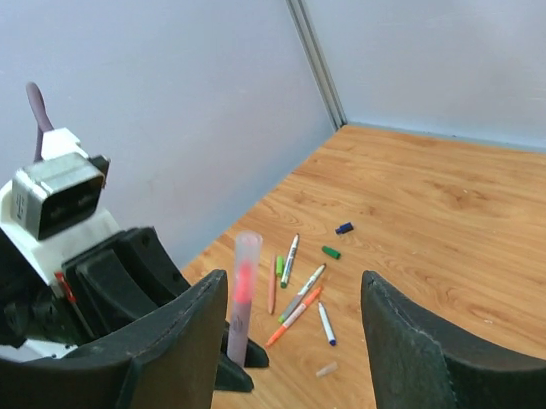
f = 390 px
Operator: How far are the gripper fingertips from the pink pen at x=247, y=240?
Robot: 1.7 inches
